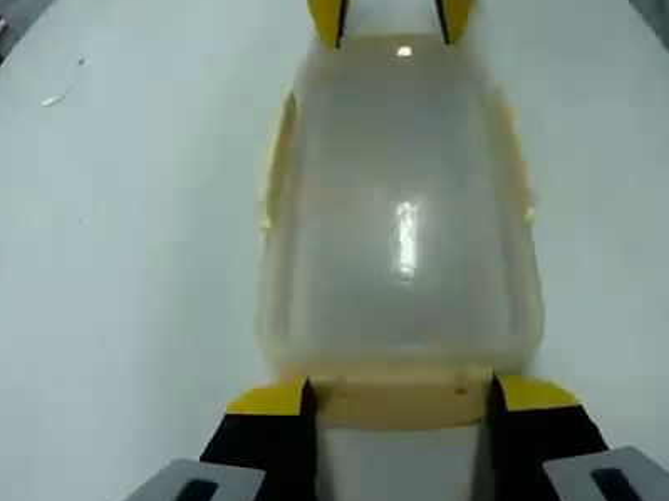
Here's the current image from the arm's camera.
**Which one is closer up, pixel [351, 19] or pixel [409, 446]? Tell me briefly.**
Pixel [409, 446], it seems.

**Can you estimate how far pixel [408, 344] is from pixel [423, 56] (inches)? Tell me briefly.**
6.5 inches

**Depth reading at pixel [587, 121] (inches)? Answer in a sentence.**
It's 6.0 inches away.

**Based on this photo, what's the distance between pixel [587, 121] and pixel [409, 446] (inches)? Answer in a sentence.**
I get 7.4 inches.

**What's the distance from my viewpoint to pixel [284, 123] (inches)? Answer in a sentence.**
I'd estimate 7.2 inches.

